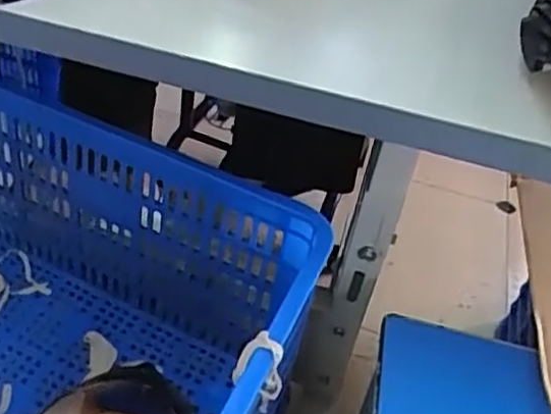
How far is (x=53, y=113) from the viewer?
2.663ft

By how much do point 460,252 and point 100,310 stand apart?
0.846 m

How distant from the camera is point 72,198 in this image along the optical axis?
89.1 cm

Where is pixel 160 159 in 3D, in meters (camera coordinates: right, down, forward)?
(-0.132, -0.054, 0.766)

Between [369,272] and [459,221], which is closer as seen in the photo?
[369,272]

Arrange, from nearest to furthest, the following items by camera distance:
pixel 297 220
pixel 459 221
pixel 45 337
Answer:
pixel 297 220, pixel 45 337, pixel 459 221

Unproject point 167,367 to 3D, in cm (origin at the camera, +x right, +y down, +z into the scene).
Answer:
(-14.3, 21.0, 91.0)

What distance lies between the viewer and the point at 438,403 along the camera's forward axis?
843 millimetres

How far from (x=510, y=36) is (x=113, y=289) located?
631 mm

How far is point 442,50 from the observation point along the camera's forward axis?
0.885 m

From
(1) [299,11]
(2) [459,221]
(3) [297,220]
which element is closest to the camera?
(3) [297,220]

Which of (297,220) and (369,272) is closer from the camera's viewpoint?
(297,220)

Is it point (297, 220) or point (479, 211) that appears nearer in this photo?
point (297, 220)

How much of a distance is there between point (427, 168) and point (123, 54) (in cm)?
103.1

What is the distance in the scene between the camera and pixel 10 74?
2.656ft

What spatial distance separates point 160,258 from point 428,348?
34.2cm

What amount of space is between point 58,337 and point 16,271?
0.123 meters

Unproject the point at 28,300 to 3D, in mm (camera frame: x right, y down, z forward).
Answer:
(-348, 131, 944)

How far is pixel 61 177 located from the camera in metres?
0.871

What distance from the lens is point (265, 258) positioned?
0.800m

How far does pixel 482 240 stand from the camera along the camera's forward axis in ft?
4.987

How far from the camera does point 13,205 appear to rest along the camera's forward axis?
0.966 meters

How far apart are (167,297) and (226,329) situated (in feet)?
0.301
